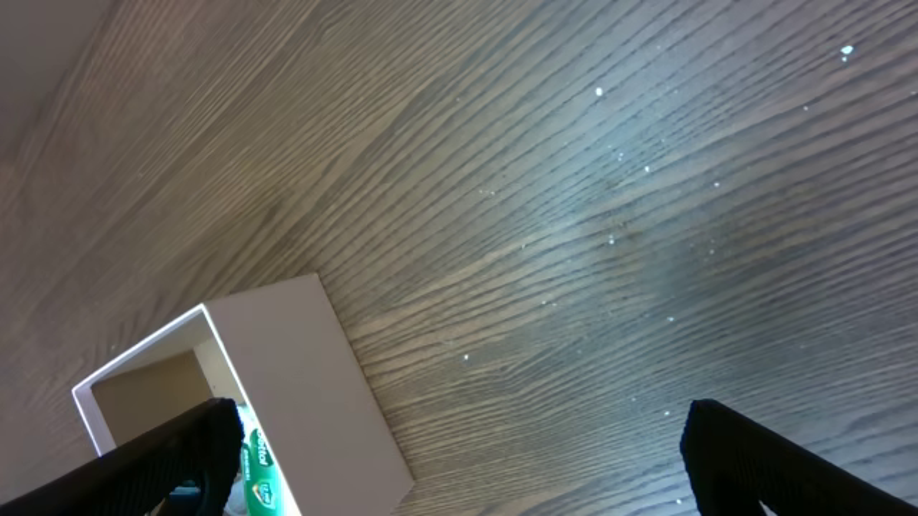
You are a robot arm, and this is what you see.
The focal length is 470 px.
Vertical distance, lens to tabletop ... 291 mm
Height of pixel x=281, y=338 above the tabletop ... 61 mm
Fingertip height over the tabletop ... 211 mm
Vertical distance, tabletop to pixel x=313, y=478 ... 86 mm
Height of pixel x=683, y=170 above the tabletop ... 0 mm
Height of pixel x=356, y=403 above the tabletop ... 21 mm
